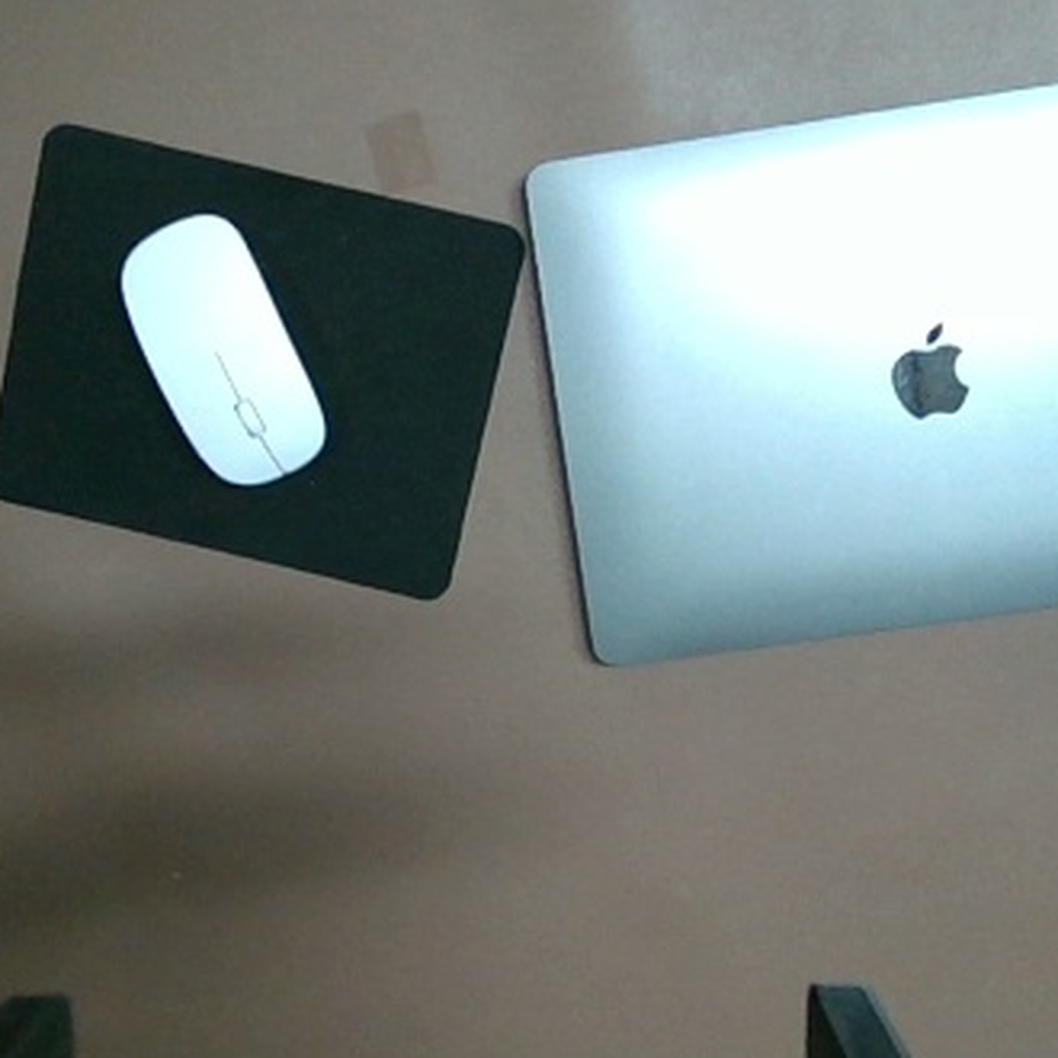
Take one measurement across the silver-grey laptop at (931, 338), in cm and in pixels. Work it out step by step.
Real size ~ 20.8 cm
Edge pixels: (900, 111), (970, 616)
Apparent size = sqrt((970 - 900)**2 + (616 - 111)**2) = 510 px
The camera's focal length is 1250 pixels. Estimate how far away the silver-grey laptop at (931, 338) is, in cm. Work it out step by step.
Depth = focal length * real size / apparent size = 1250 * 20.8 / 510 = 51.0 cm
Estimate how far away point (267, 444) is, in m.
0.508
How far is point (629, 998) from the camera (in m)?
0.560
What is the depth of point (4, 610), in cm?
54.5
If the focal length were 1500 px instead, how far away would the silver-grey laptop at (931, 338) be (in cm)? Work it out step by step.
Depth = focal length * real size / apparent size = 1500 * 20.8 / 510 = 61.2 cm
